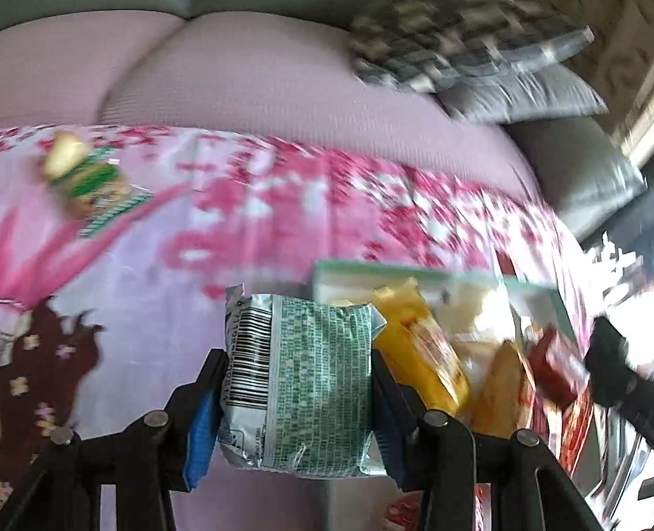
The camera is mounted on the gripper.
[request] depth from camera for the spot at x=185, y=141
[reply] 11.2 inches
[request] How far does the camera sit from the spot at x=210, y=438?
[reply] 3.3 inches
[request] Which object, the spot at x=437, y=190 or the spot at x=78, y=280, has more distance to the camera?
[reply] the spot at x=437, y=190
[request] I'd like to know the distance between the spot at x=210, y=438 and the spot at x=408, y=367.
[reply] 4.9 inches
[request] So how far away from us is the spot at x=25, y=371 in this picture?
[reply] 5.1 inches
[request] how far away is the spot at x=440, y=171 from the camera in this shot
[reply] 15.8 inches
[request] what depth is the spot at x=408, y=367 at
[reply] 6.9 inches
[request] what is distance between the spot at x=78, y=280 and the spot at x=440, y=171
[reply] 16.3 inches
